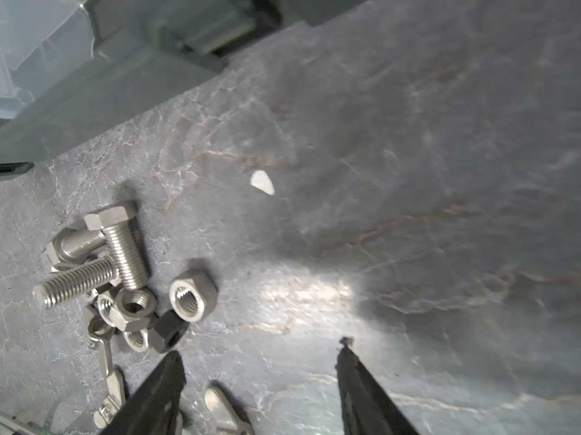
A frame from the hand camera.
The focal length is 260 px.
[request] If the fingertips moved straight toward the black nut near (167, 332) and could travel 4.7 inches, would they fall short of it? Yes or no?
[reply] no
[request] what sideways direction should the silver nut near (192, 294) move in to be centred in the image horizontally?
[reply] right
